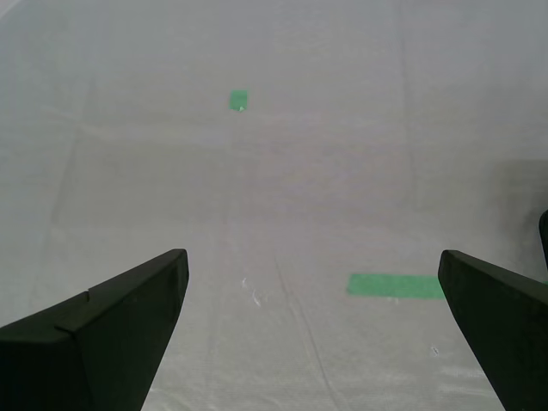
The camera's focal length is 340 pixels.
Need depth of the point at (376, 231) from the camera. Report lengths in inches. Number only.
11.7
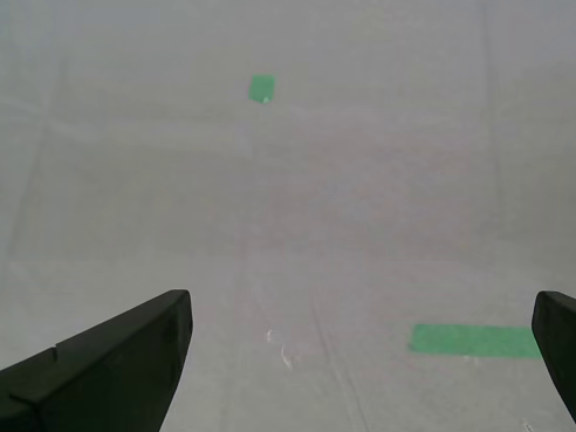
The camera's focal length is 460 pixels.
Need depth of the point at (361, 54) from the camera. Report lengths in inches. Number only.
14.2
